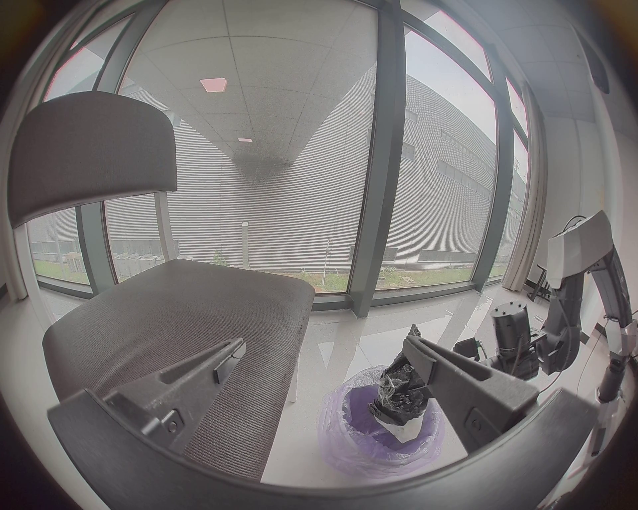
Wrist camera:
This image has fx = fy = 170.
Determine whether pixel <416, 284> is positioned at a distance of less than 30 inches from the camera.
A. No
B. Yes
A
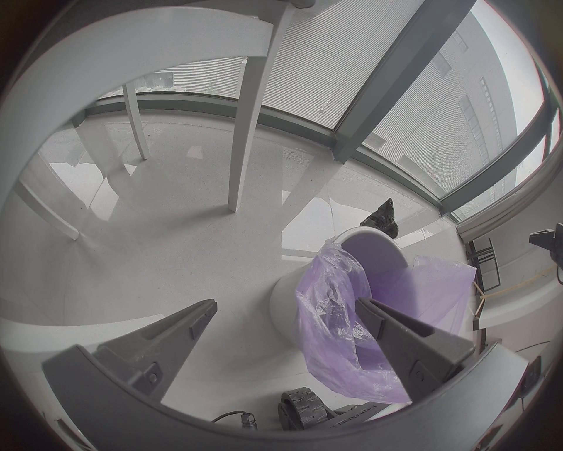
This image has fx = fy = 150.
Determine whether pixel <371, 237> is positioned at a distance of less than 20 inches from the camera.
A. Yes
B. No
A
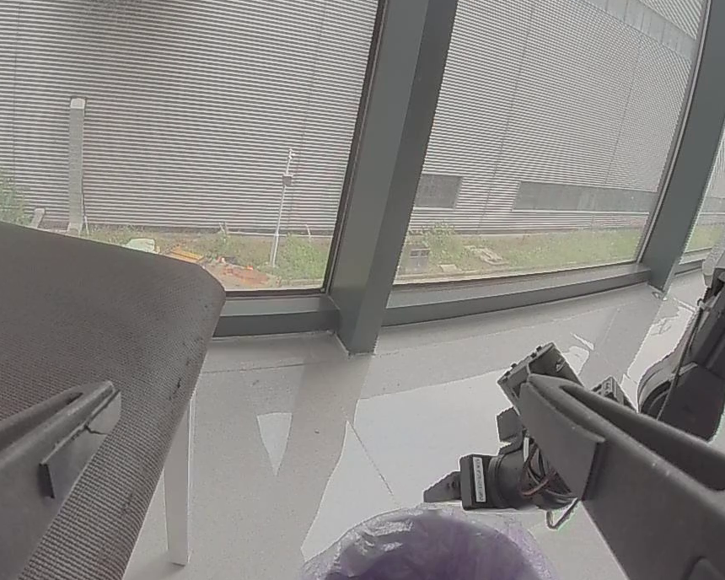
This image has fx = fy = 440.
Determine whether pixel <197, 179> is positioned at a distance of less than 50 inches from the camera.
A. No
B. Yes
B
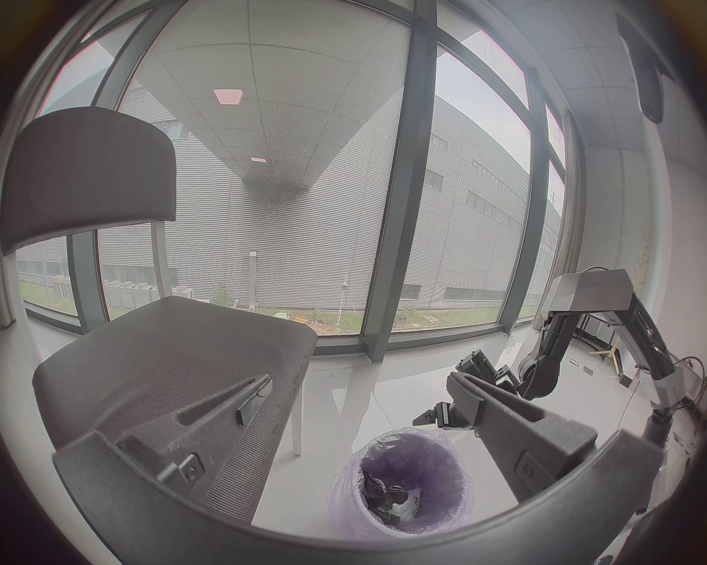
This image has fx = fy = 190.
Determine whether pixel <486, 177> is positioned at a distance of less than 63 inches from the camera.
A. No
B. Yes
B
